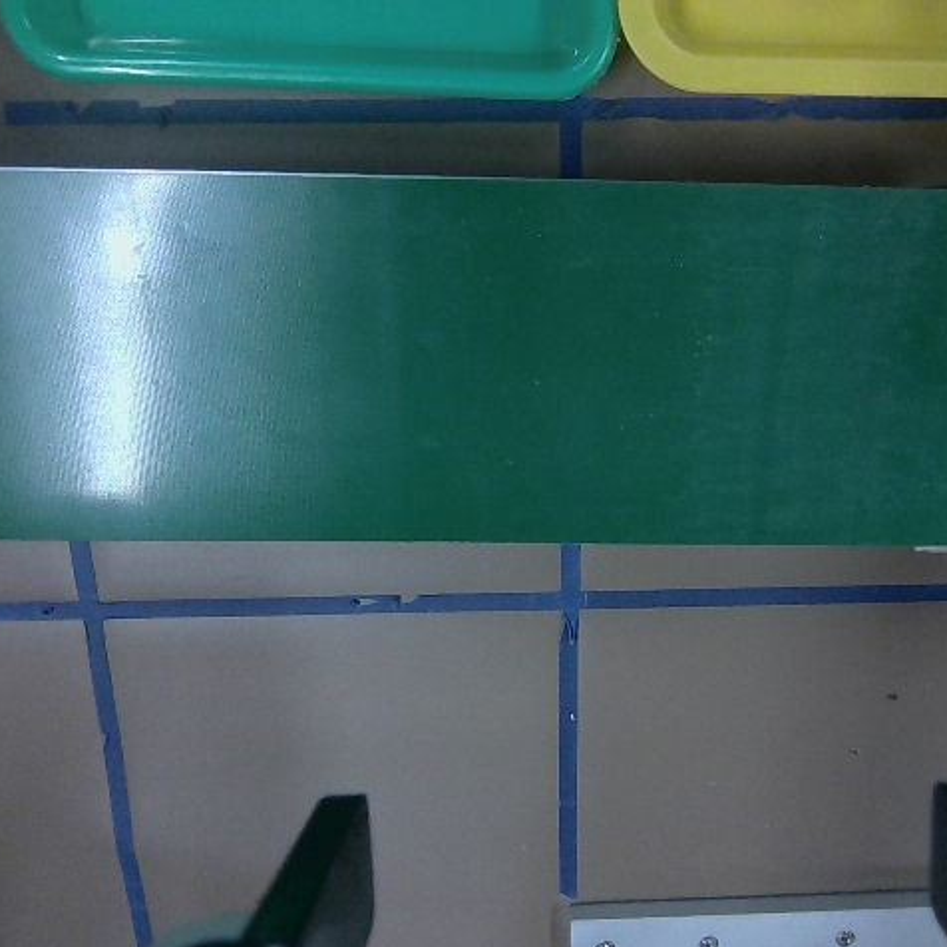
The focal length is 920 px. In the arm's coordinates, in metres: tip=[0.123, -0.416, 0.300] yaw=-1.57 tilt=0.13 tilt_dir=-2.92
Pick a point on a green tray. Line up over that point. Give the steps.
Green tray: pixel (450, 48)
Going straight down, the gripper lands at: (591, 495)
Error right in the picture ≈ -0.057 m
Error up in the picture ≈ 0.189 m
Picture right, in the arm's axes = (cos(yaw), sin(yaw)) = (cos(-1.57), sin(-1.57)) = (0.001, -1.000)
Picture up, in the arm's axes = (-sin(yaw), cos(yaw)) = (1.000, 0.001)
Move = error right · picture right + error up · picture up = -0.057 · (0.001, -1.000) + 0.189 · (1.000, 0.001) = (0.189, 0.057) m
Target = tip + move = (0.123, -0.416) + (0.189, 0.057) = (0.312, -0.359) m
Distance to move = √(0.189² + 0.057²) = 0.197 m
Lined up to begin with (within 0.02 m)? 0.197 ≥ 0.02, so no
